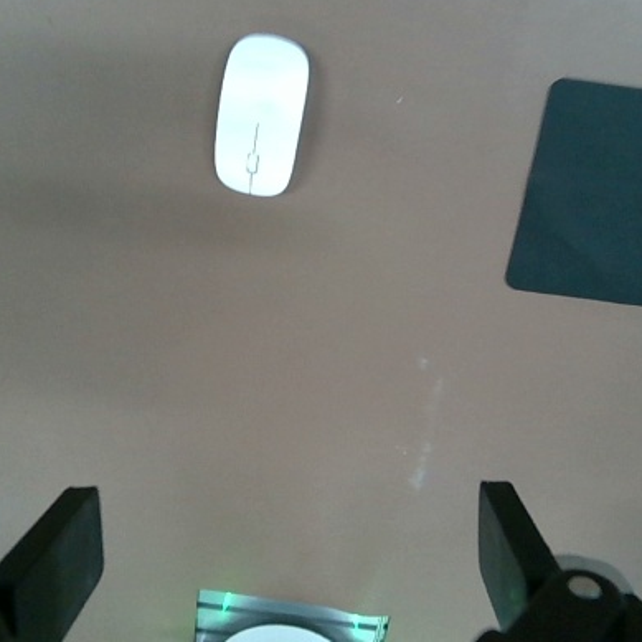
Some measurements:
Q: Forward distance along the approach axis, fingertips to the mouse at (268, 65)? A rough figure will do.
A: ~29 cm
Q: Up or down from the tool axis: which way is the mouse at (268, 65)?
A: Up
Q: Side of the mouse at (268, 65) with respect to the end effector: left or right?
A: Left
